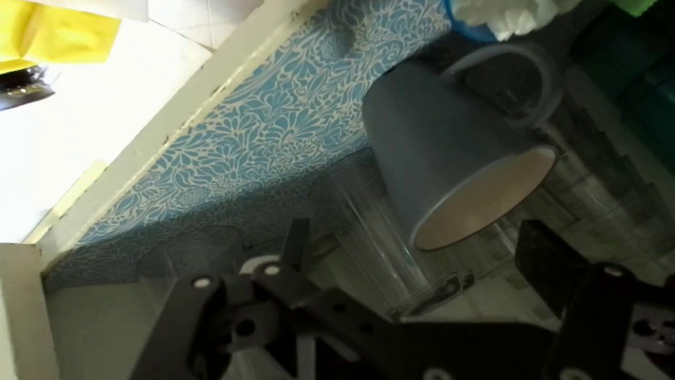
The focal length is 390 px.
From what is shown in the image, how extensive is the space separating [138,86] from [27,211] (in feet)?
1.197

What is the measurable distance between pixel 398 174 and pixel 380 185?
0.367ft

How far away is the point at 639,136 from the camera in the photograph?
32.2 centimetres

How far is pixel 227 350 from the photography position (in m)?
0.108

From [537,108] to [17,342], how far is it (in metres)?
0.305

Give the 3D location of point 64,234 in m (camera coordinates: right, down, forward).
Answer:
(-0.172, 0.027, 0.241)

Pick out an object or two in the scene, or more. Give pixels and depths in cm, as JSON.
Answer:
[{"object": "blue patterned liner", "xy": [274, 126], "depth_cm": 24.1}, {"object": "grey mug", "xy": [437, 142], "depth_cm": 20.3}]

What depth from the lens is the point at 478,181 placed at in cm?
18.7

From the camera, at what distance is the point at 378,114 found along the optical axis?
0.810 ft

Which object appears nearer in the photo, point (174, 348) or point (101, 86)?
point (174, 348)

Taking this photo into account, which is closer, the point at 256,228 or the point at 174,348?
the point at 174,348

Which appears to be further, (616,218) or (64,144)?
(64,144)

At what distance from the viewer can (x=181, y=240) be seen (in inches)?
11.91

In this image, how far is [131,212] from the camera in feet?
0.795

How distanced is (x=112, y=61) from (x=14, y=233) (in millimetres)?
470

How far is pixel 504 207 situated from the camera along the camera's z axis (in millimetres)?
259

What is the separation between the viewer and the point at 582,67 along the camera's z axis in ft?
1.203

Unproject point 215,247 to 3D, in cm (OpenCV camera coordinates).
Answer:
(-10.8, 4.9, 33.4)
